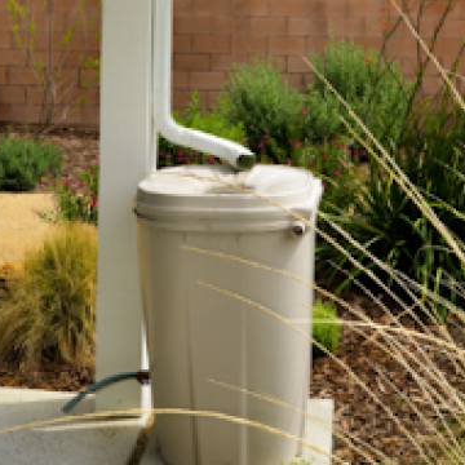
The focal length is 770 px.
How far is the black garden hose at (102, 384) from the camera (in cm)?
263.5
